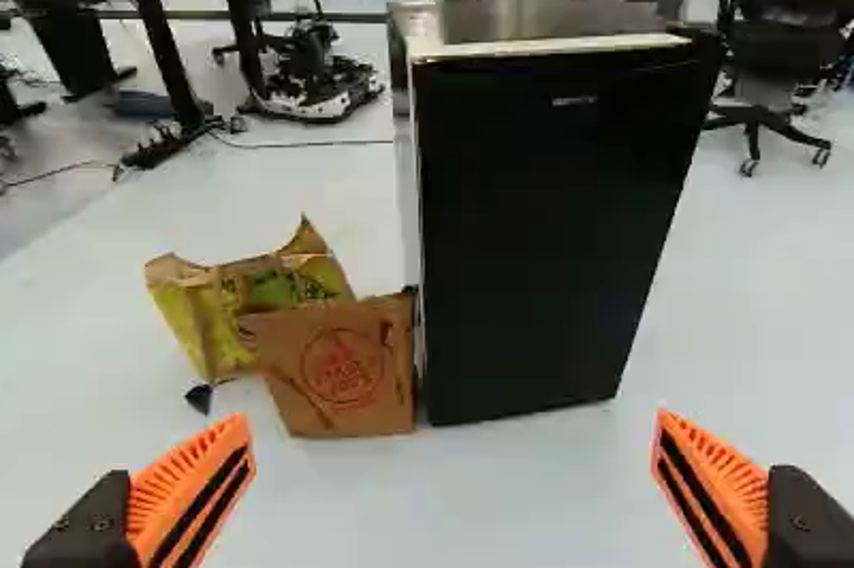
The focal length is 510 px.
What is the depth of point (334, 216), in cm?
188.5
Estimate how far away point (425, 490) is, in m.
1.054
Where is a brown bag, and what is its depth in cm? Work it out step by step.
Position in the image: (344, 368)
Opposite edges: (257, 370), (410, 363)
Apparent size = sqrt((410 - 257)^2 + (370 - 363)^2) = 153 px
Real size ≈ 32.1 cm
Distance = focal length * real size / apparent size = 510 * 32.1 / 153 = 107.0 cm
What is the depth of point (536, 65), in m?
0.697
